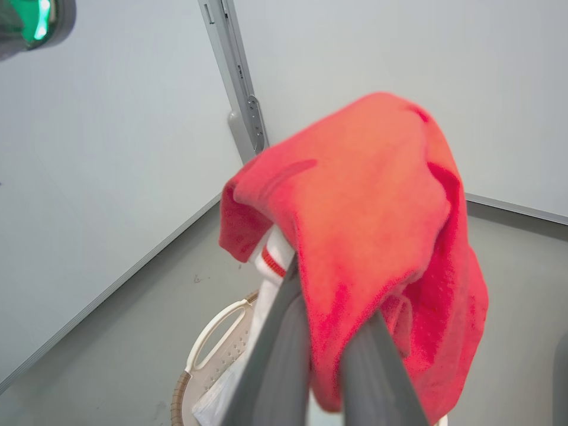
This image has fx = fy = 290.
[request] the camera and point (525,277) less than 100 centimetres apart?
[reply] Yes
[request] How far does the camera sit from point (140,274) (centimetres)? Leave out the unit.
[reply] 71.8
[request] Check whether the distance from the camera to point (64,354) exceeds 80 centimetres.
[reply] No
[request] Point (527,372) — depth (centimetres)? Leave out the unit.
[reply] 40.8
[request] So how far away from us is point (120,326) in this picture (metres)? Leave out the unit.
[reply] 0.623
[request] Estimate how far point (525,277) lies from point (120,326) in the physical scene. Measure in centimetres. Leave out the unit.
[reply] 82.5
